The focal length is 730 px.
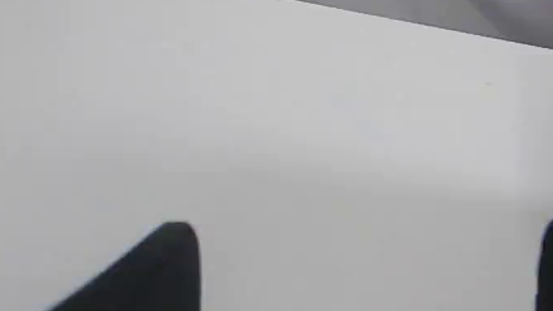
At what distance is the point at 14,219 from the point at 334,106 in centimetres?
21.3

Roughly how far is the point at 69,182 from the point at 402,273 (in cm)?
18.1

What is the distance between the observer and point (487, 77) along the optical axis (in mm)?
553

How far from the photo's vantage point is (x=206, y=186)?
415 mm

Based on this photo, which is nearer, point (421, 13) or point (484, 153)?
point (484, 153)

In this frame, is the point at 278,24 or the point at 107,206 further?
the point at 278,24

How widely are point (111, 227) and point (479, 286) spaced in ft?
0.602

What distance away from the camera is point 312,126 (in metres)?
0.474

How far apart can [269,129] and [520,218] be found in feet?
0.536

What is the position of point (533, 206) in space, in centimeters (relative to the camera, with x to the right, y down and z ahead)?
(15.0, 3.1, 42.1)

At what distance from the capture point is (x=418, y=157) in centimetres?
45.3

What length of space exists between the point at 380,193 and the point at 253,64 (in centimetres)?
16.8

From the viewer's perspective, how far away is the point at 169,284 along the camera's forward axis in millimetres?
107

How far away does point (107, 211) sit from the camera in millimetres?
389

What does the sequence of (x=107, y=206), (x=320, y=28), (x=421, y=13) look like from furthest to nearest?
(x=421, y=13) > (x=320, y=28) > (x=107, y=206)

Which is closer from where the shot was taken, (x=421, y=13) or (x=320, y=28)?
(x=320, y=28)

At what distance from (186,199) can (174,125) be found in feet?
0.252

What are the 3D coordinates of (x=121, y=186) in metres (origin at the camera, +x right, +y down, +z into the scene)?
(-0.082, 0.016, 0.408)

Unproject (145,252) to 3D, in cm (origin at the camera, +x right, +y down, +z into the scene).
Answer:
(-1.8, 1.3, 10.8)

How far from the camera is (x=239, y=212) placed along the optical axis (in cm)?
39.7

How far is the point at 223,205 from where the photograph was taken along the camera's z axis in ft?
1.316

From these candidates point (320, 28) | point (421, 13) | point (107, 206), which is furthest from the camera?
point (421, 13)

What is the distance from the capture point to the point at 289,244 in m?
0.377
